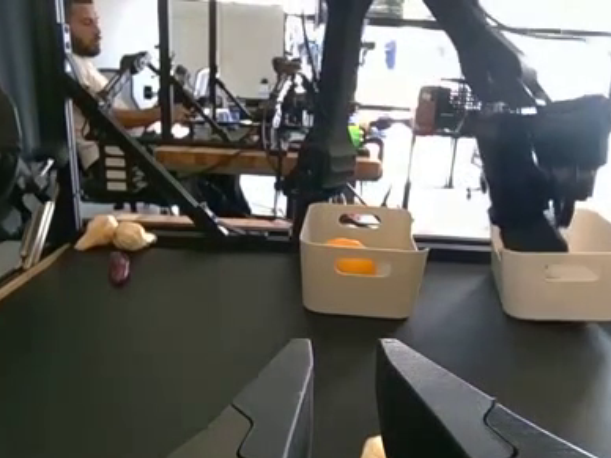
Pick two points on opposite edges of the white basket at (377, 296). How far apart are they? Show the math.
Actual size ≈ 13.0 cm
Opposite edges: (301, 256), (423, 266)
Size in pixels = sqrt((423 - 301)^2 + (266 - 256)^2) = 122 px
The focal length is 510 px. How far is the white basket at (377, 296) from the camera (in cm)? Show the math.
Depth = focal length * actual size / size in pixels = 510 * 13.0 / 122 = 54.3 cm
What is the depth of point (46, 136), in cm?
73.0
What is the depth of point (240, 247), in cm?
78.2
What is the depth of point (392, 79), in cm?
322.2
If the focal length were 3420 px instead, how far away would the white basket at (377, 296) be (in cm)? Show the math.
Depth = focal length * actual size / size in pixels = 3420 * 13.0 / 122 = 364.4 cm
